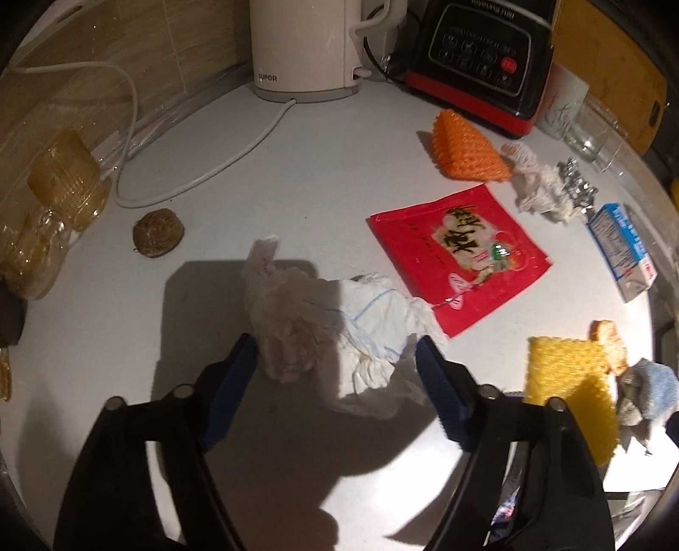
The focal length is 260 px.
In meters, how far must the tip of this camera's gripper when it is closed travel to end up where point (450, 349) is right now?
0.065

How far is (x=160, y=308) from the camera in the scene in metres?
0.139

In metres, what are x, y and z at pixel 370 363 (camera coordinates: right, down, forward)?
(0.016, 0.039, 0.112)

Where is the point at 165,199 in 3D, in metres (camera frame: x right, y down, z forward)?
(-0.145, -0.065, 0.184)

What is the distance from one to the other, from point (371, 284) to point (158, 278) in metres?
0.139

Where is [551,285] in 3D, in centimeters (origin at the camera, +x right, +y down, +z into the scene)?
(16.9, 0.7, 15.2)

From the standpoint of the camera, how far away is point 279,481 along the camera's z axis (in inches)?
3.82

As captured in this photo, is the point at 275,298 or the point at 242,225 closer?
the point at 275,298

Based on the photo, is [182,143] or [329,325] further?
[182,143]

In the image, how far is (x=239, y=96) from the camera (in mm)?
281

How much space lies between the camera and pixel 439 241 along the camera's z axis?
15.5 centimetres

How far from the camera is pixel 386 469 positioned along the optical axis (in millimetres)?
101

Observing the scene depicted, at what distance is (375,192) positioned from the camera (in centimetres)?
18.6

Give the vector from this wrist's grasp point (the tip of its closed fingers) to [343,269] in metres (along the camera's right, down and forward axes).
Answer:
(0.005, -0.038, 0.024)

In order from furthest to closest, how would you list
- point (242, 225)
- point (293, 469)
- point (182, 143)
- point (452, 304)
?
1. point (182, 143)
2. point (242, 225)
3. point (452, 304)
4. point (293, 469)

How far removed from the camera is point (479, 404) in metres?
0.065

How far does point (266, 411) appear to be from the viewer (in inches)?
4.53

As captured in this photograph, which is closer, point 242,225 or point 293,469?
point 293,469

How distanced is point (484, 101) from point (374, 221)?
246mm

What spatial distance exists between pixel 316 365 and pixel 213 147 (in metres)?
0.226

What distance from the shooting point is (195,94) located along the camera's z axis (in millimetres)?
259

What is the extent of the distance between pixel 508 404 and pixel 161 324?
17.6cm

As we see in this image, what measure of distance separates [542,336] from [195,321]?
0.220m

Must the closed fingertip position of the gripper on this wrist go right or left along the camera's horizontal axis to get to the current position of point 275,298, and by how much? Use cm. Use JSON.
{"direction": "left", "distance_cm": 2.6}

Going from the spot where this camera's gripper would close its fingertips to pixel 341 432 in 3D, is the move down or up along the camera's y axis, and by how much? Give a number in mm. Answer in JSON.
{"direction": "down", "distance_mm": 42}

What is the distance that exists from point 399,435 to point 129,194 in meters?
0.296

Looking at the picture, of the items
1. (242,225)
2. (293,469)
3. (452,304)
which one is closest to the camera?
(293,469)
